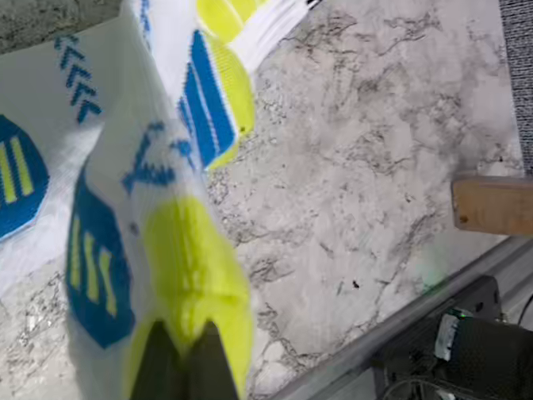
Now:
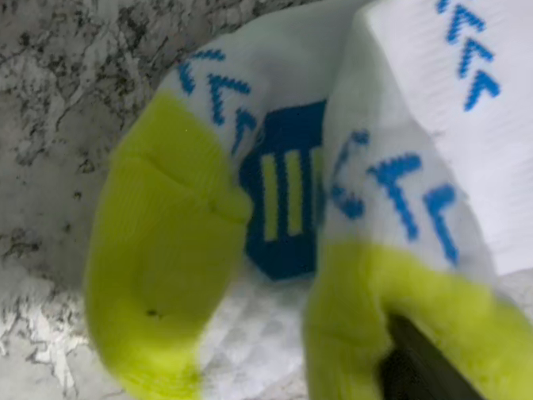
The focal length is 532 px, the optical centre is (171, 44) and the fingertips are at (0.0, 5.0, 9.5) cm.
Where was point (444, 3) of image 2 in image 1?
[58, 46]
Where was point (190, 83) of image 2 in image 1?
out of view
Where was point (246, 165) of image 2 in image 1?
out of view
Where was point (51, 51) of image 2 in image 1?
out of view
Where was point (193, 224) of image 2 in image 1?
out of view
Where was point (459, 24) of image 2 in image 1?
[68, 57]
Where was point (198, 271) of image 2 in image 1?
out of view
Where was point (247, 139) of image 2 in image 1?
out of view
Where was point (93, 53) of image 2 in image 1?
out of view
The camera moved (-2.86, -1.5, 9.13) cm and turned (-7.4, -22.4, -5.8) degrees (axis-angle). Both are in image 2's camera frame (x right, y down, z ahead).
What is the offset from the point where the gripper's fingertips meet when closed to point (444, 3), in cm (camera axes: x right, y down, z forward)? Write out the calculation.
In image 1: (58, 46)
Lens distortion: small
Corrected for the turn = (58, 46) rotated by (7.4, 22.4, 5.8) degrees = (273, -24)
Shift in x = 273 − 444 = -171 px
Pixels from centre = 273 − 171 = 102 px
Depth = (focal length × move right − pixels from centre × move ahead) ÷ shift = (532 × (-2.86) − 102 × 9.13) ÷ (-171) = (-1521.52 − 931.26) ÷ (-171) = -2452.78 ÷ (-171) = 14.3 cm
Right of the camera = (x − centre x) × depth ÷ focal length = (444 − 171) × 14.3 ÷ 532 = 7.3 cm
Down from the camera = (y − centre y) × depth ÷ focal length = (3 − 44) × 14.3 ÷ 532 = -1.1 cm
From the fingertips = (right, down, depth) − fingertips = (7.3, -1.1, 14.3) − (0.0, 5.0, 9.5) = (7.3, -6.1, 4.8) cm
Between the fingers? no
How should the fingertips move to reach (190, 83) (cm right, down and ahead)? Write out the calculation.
In image 1: out of view, so can't triangulate
Depth by eye ≈ 12.0 cm
Right of the camera = (x − centre x) × depth ÷ focal length = (190 − 171) × 12.0 ÷ 532 = 0.4 cm
Down from the camera = (y − centre y) × depth ÷ focal length = (83 − 44) × 12.0 ÷ 532 = 0.9 cm
From the fingertips = (right, down, depth) − fingertips = (0.4, 0.9, 12.0) − (0.0, 5.0, 9.5) = (0.4, -4.1, 2.5) cm
Between the fingers? no
